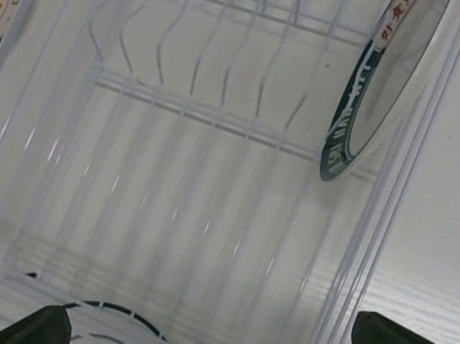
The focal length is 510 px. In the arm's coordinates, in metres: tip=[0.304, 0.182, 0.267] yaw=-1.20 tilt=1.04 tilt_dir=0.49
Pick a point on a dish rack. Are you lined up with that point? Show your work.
Dish rack: at (134, 164)
Going straight down, the gripper lands at: (280, 330)
Offset right in the picture ≈ -0.127 m
Offset up in the picture ≈ 0.150 m
Picture right, in the arm's axes = (cos(yaw), sin(yaw)) = (cos(-1.20), sin(-1.20)) = (0.362, -0.932)
Picture up, in the arm's axes = (-sin(yaw), cos(yaw)) = (0.932, 0.362)
Move = offset right × picture right + offset up × picture up = -0.127 × (0.362, -0.932) + 0.150 × (0.932, 0.362) = (0.094, 0.173) m
Target = tip + move = (0.304, 0.182) + (0.094, 0.173) = (0.398, 0.355) m
Length of the move = √(0.094² + 0.173²) = 0.197 m
Lined up (within 0.02 m)? 0.197 ≥ 0.02, so no
